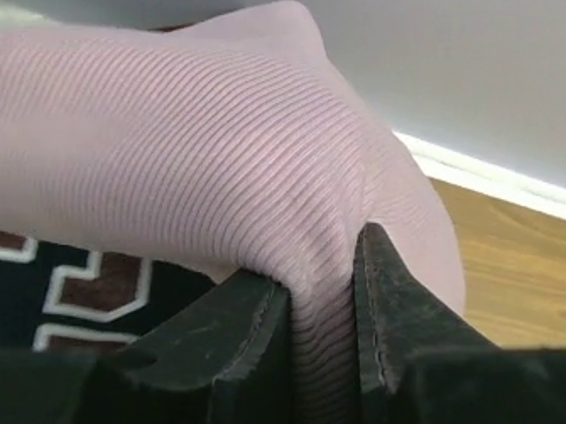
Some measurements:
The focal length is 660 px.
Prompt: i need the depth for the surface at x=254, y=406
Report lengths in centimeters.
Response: 7.5 centimeters or so.

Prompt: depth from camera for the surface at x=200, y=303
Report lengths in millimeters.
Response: Roughly 98 millimeters from the viewpoint.

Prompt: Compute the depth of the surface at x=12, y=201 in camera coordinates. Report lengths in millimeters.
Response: It's roughly 123 millimeters from the lens.

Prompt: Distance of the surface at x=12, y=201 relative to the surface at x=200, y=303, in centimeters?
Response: It comes to 4.6 centimeters.

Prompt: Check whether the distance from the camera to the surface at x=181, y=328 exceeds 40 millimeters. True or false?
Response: True.

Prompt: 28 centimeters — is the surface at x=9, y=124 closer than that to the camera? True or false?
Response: True.

